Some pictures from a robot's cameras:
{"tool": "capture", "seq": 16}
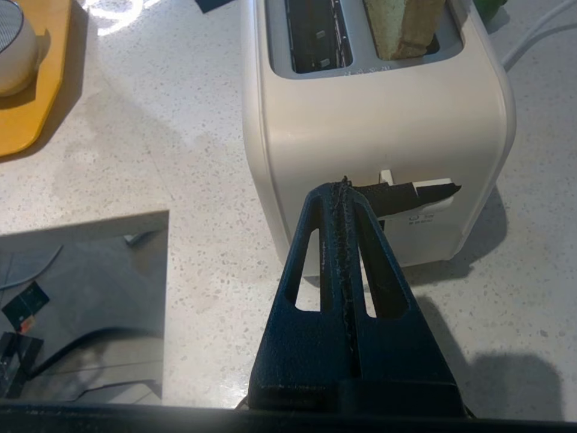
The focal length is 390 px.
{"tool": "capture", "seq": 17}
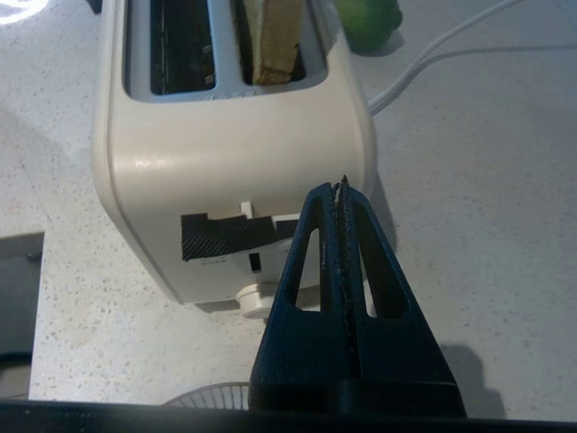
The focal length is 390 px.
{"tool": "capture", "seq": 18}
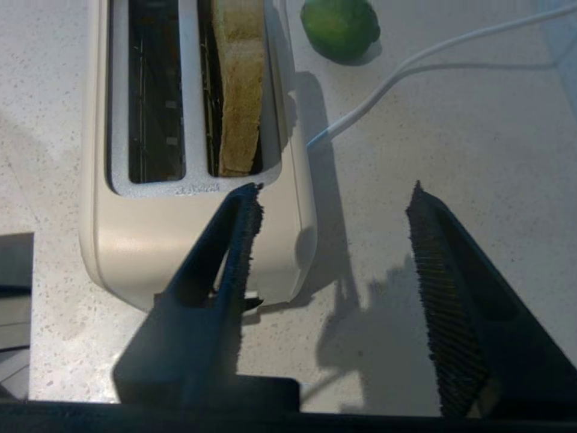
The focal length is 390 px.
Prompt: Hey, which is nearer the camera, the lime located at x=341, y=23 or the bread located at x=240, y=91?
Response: bread

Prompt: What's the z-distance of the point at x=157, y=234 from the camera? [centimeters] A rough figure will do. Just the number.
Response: 20

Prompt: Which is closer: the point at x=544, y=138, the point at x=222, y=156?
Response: point at x=222, y=156

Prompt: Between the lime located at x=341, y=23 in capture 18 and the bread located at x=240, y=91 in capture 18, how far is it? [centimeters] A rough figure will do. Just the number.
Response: 28

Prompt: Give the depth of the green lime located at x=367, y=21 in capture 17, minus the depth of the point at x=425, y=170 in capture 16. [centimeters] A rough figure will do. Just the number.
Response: 22

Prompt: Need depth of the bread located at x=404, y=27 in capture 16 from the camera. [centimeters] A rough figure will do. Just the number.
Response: 17

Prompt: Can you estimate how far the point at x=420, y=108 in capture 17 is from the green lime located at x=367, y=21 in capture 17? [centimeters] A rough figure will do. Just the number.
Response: 10

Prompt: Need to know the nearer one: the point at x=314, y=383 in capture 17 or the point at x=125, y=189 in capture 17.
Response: point at x=314, y=383 in capture 17

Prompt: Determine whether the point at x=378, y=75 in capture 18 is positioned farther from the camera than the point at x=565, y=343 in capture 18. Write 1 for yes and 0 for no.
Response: 1

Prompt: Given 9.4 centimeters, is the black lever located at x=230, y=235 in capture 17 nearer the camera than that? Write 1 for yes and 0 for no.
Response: 0

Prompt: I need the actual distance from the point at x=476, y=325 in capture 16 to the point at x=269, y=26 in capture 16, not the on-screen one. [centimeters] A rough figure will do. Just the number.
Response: 25

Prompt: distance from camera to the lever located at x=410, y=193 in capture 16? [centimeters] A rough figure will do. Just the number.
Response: 16

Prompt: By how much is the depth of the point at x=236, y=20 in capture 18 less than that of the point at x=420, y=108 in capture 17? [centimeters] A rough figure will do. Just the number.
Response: 23

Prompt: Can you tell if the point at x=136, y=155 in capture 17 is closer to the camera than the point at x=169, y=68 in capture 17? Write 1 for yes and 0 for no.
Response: 1

